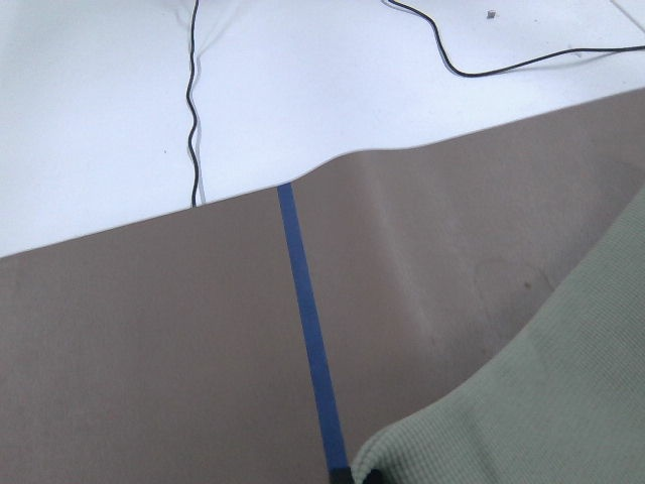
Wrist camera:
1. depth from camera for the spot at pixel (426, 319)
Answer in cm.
25.6
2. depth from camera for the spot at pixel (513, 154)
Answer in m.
0.307
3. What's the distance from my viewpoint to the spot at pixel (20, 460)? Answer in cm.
25.5
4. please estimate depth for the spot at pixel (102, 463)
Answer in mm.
246
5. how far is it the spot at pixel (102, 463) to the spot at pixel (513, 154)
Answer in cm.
30.3
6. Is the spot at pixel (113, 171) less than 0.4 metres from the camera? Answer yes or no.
No.
